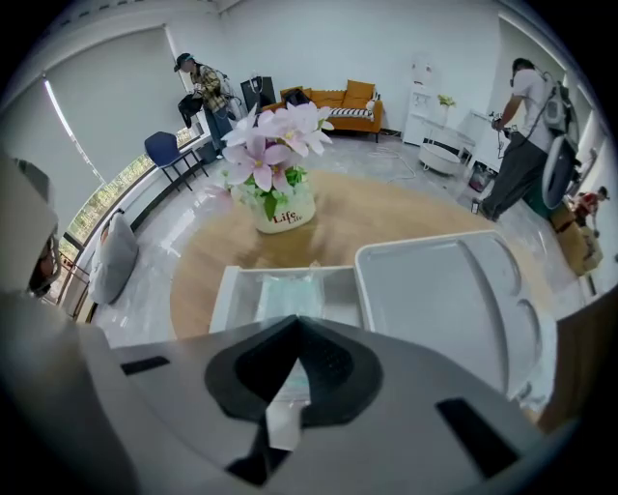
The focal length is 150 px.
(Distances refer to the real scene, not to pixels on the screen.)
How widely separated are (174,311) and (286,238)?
27.2 cm

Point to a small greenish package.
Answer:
(290,296)

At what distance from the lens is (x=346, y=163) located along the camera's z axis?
134.7cm

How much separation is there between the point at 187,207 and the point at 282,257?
1.803 meters

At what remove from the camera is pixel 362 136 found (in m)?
1.845

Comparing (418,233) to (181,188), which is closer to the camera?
(418,233)

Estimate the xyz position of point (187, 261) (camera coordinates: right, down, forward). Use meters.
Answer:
(-0.264, 0.039, 0.281)

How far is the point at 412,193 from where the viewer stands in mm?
312

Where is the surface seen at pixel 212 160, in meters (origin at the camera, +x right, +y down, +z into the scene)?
(-1.605, -1.500, 2.127)

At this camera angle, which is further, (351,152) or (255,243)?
(351,152)

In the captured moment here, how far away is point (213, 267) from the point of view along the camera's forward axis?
0.265 m

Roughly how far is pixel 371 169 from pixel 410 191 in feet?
3.787

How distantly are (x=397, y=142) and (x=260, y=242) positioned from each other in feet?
8.301

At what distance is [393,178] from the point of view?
1128 mm

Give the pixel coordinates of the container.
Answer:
(275, 207)

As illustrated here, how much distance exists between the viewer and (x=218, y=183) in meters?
1.572

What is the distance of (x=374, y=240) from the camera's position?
25.3cm

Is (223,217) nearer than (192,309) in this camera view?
No

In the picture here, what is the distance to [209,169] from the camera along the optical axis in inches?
75.51
